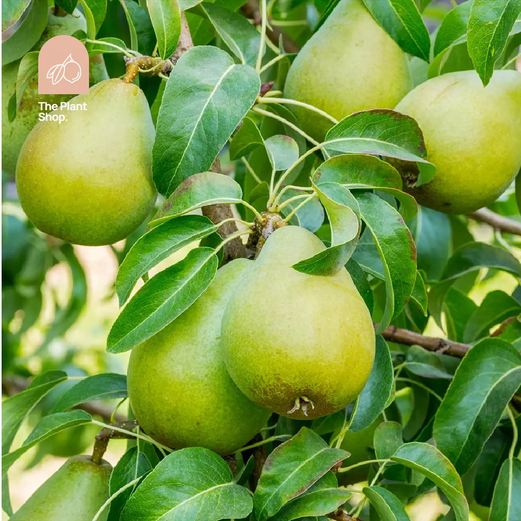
Prompt: Can you measure the green pear at (194, 378) to the branch at (426, 341) in centimetres? Answer in JSON.
Response: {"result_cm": 21.2}

Prompt: Which is the closer of the two, the point at (250, 373) or the branch at (426, 341)? Answer in JSON.
Response: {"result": "point at (250, 373)"}

Prompt: Estimate the real-world distance between the green leaf at (201, 112) and the point at (250, 373). Use centimetres. Answer in JSON.
Response: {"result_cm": 13.0}

Prompt: At what distance from the camera does the green leaf at (201, 112) appear in centimetres? Answer in JSON.
Response: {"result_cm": 49.9}

Prompt: Which is closer to the camera if you compare the point at (454, 169) and the point at (424, 389)? Answer in JSON.
Response: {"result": "point at (454, 169)"}

Prompt: Give me the depth of the green pear at (194, 378). Use centimetres. Answer in JSON.
Response: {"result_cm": 47.9}

Prompt: If I'm looking through this camera, how far away is the point at (116, 221) in centimetres? Answer in JSON.
Response: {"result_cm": 51.8}

